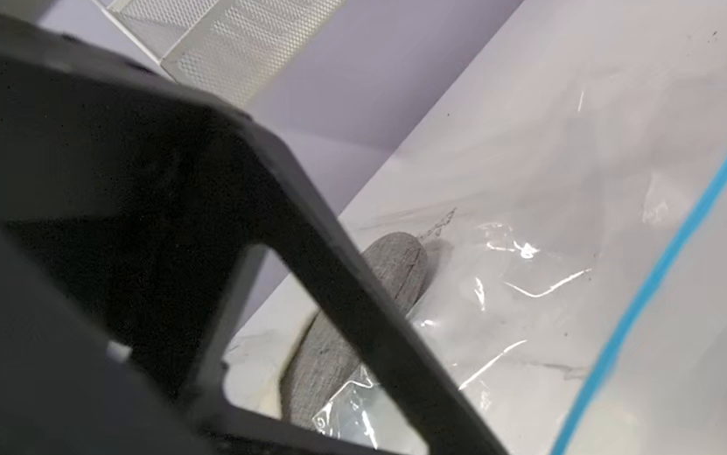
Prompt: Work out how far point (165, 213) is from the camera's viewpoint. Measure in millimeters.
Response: About 118 mm from the camera.

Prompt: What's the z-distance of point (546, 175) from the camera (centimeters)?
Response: Maybe 38.1 cm.

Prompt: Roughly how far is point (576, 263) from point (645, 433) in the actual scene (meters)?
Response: That's roughly 0.112 m.

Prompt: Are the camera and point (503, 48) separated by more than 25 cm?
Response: yes

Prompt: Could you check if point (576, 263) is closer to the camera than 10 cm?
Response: no

